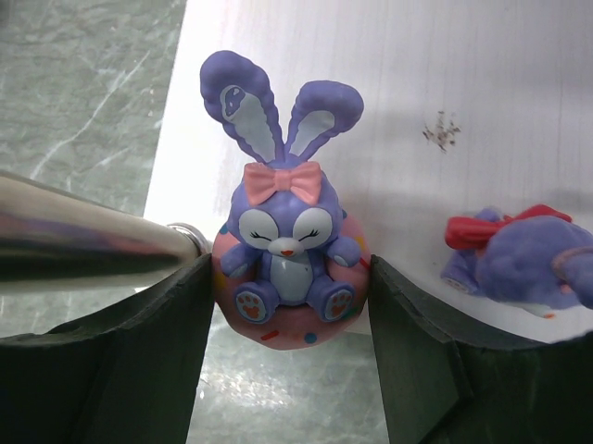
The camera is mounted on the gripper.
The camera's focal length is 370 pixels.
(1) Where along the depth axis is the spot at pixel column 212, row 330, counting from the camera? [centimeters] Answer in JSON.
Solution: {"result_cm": 22.0}
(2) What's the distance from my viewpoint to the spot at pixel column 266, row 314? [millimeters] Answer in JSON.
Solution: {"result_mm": 123}
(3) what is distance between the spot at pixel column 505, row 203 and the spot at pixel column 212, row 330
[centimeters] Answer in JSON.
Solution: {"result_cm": 17.3}
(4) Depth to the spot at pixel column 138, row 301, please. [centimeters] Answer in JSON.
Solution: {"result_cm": 9.5}
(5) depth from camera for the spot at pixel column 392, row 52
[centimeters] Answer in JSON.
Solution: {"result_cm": 16.9}
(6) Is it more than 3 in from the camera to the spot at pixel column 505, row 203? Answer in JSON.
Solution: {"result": true}
